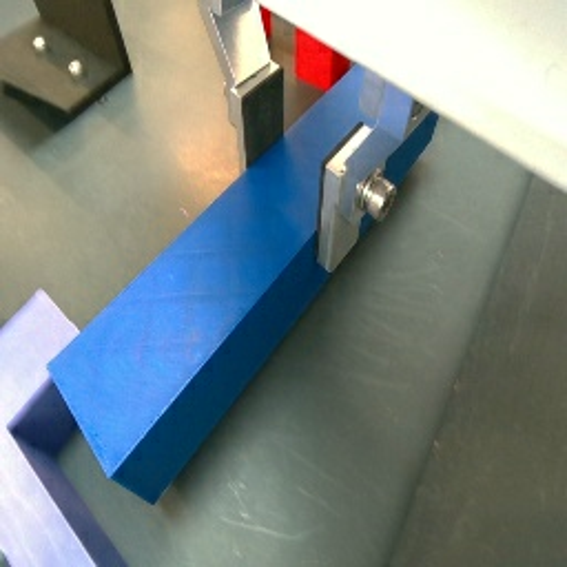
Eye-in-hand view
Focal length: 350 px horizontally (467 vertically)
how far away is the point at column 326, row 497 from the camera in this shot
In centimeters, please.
13.3 centimeters
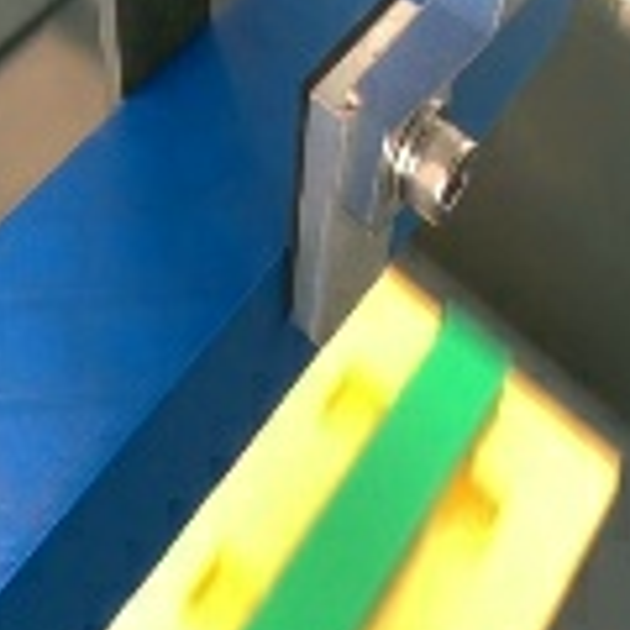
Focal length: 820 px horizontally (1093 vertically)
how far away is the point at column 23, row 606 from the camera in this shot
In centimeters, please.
10.2 centimeters
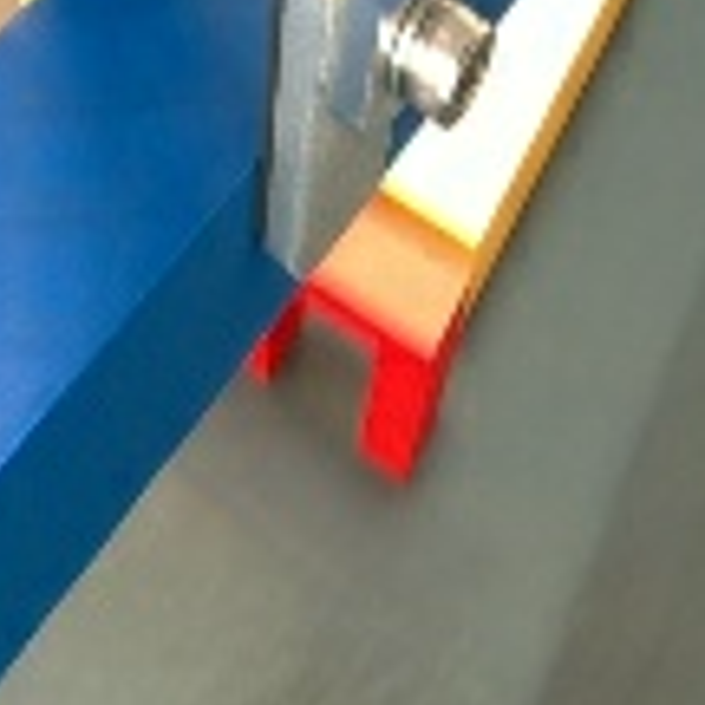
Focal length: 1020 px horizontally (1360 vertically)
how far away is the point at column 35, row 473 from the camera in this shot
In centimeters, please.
10.9 centimeters
